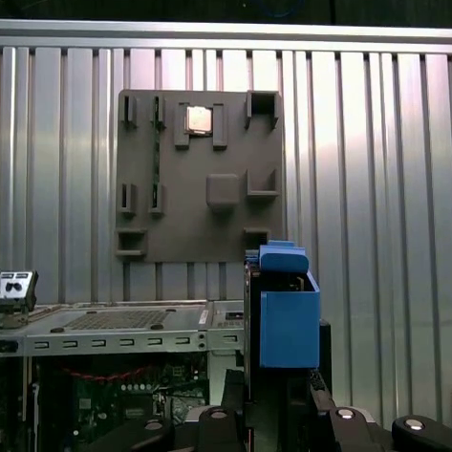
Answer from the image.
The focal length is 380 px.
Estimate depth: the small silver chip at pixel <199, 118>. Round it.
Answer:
47 cm
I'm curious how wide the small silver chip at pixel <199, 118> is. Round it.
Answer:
3 cm
